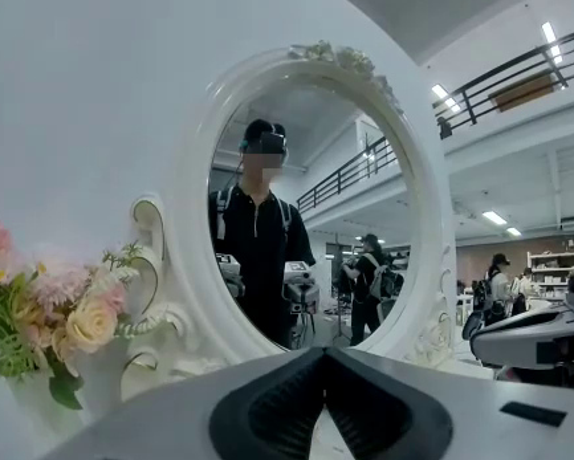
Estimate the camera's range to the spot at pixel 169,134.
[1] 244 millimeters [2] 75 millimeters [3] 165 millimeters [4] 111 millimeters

1

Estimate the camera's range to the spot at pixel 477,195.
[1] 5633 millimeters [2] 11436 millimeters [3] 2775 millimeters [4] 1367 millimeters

3

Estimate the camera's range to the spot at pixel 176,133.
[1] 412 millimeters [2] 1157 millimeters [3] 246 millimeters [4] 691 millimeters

3

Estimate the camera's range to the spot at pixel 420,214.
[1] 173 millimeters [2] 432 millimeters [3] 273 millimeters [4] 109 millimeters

2

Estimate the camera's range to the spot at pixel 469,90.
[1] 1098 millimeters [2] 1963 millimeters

2

